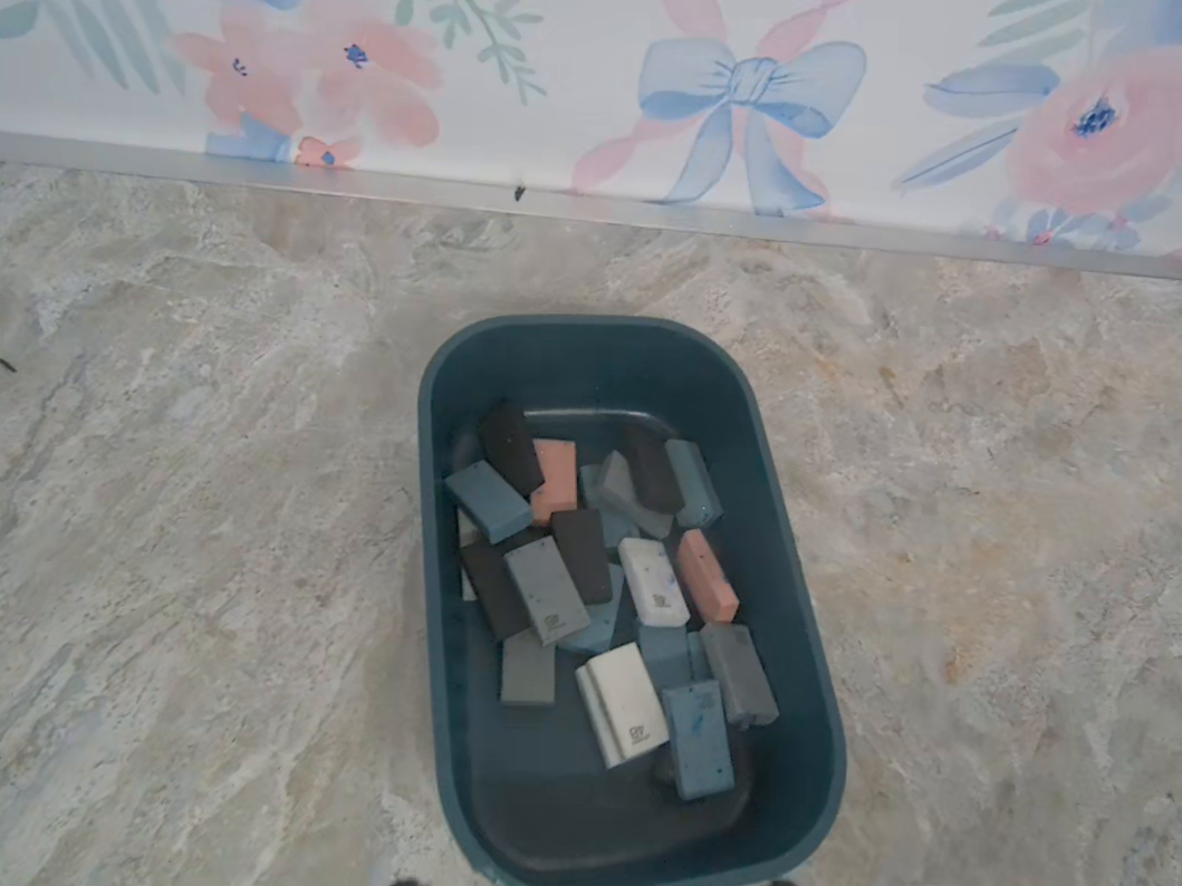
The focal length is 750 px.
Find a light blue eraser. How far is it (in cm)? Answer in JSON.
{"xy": [683, 453], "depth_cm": 40.5}
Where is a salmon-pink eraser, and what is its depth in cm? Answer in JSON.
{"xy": [705, 583], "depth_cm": 36.6}
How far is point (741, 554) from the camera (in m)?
0.379
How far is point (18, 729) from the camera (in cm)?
30.6
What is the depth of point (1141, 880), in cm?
37.7
